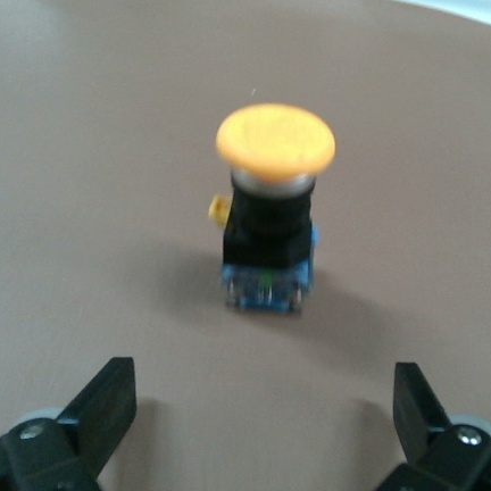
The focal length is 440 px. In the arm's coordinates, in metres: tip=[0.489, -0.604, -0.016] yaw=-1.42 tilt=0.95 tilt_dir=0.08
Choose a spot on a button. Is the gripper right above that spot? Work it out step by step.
Button: at (267, 218)
Spot straight below the gripper: (265, 389)
Gap right in the picture ≈ -0.003 m
Gap up in the picture ≈ 0.029 m
Picture right, in the arm's axes = (cos(yaw), sin(yaw)) = (cos(-1.42), sin(-1.42)) = (0.150, -0.989)
Picture up, in the arm's axes = (-sin(yaw), cos(yaw)) = (0.989, 0.150)
Move = gap right × picture right + gap up × picture up = -0.003 × (0.150, -0.989) + 0.029 × (0.989, 0.150) = (0.028, 0.007) m
New position = tip + move = (0.489, -0.604) + (0.028, 0.007) = (0.517, -0.597) m
Distance to move = √(0.028² + 0.007²) = 0.029 m
Lined up (within 0.02 m)? 0.029 ≥ 0.02, so no
